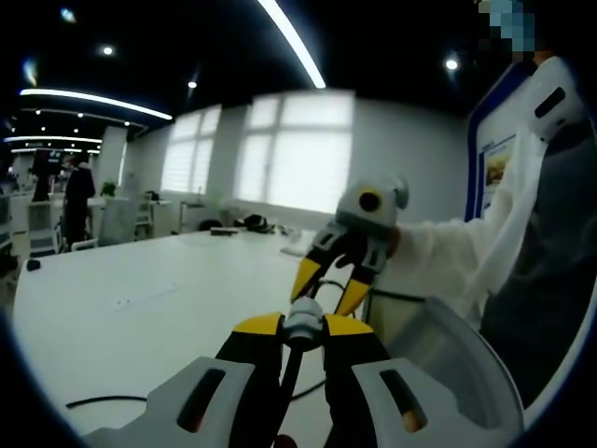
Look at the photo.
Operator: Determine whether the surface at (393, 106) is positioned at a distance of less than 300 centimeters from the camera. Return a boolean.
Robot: true
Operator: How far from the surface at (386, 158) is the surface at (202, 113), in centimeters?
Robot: ~328.6 centimeters
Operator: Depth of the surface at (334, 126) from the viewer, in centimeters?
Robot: 232.9 centimeters from the camera.
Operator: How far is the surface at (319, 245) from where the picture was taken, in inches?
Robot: 8.6 inches from the camera.
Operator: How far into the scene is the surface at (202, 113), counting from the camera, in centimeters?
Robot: 297.3 centimeters or so.
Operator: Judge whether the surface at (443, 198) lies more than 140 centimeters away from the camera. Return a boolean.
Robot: true
